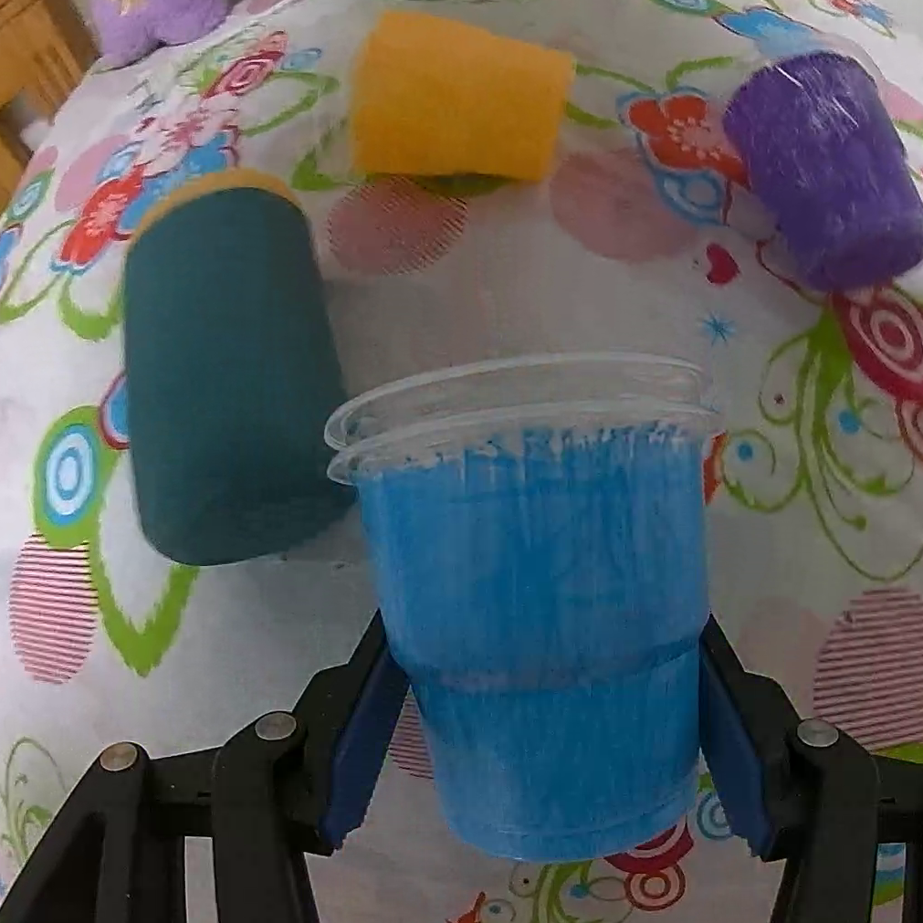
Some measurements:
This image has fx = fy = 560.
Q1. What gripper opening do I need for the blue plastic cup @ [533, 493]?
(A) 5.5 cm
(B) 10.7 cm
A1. (A) 5.5 cm

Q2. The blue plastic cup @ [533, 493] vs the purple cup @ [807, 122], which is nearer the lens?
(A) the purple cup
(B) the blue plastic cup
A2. (B) the blue plastic cup

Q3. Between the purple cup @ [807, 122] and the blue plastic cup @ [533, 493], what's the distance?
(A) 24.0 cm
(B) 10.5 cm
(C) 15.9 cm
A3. (C) 15.9 cm

